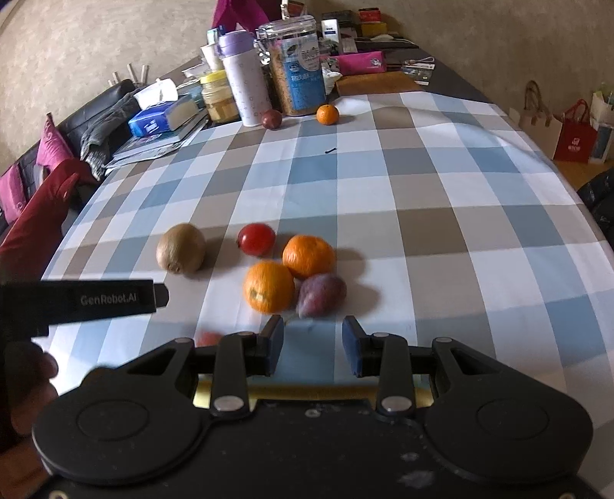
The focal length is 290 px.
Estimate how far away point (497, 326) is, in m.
0.191
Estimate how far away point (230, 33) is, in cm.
36.8
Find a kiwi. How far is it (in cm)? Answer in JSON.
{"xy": [180, 251], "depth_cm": 25.6}
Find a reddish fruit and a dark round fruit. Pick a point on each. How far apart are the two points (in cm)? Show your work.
Reddish fruit: pixel (256, 238), depth: about 26.7 cm
Dark round fruit: pixel (271, 118), depth: about 45.4 cm
Offset across the image: about 21.7 cm
Depth offset = 45.4 - 26.7 = 18.7 cm
Straight-line distance = sqrt(offset across the image^2 + depth offset^2) = sqrt(21.7^2 + 18.7^2) = 28.6 cm
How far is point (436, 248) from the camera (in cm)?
25.2
